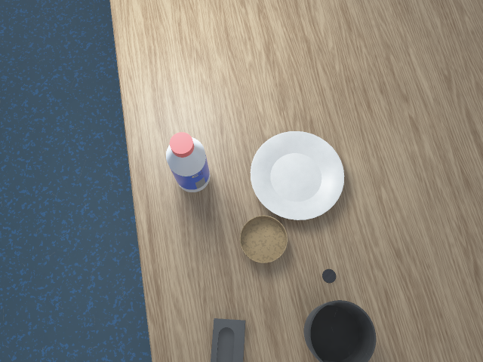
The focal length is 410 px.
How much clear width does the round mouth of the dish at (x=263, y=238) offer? 0.068 m
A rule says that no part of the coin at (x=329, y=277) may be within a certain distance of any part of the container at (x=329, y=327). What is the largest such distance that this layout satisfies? 0.029 m
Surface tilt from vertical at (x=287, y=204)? 63 degrees
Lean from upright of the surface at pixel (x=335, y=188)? 65 degrees
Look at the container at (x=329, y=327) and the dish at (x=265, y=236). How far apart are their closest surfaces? 0.085 m
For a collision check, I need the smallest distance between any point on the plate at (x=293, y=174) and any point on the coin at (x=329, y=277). 0.078 m
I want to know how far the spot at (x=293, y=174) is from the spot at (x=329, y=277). 0.165 m
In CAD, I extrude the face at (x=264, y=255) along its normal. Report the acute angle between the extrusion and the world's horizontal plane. 90 degrees
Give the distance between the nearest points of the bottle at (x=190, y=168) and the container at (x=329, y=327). 0.241 m
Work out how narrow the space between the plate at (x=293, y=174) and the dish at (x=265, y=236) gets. 0.007 m
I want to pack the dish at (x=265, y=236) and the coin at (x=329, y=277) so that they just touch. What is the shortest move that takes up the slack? 0.066 m
